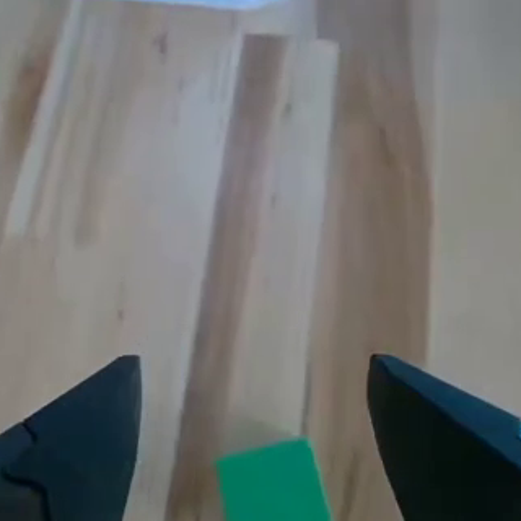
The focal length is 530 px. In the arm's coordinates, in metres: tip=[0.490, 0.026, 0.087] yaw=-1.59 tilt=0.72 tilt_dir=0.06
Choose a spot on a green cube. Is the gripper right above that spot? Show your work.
Green cube: pixel (274, 497)
Spot straight below the gripper: (257, 423)
Error right in the picture ≈ 0.004 m
Error up in the picture ≈ -0.025 m
Picture right, in the arm's axes = (cos(yaw), sin(yaw)) = (cos(-1.59), sin(-1.59)) = (-0.019, -1.000)
Picture up, in the arm's axes = (-sin(yaw), cos(yaw)) = (1.000, -0.019)
Move = error right × picture right + error up × picture up = 0.004 × (-0.019, -1.000) + (-0.025) × (1.000, -0.019) = (-0.025, -0.004) m
New position = tip + move = (0.490, 0.026) + (-0.025, -0.004) = (0.465, 0.022) m
Distance to move = √((-0.025)² + (-0.004)²) = 0.025 m
Lined up (within 0.02 m)? 0.025 ≥ 0.02, so no
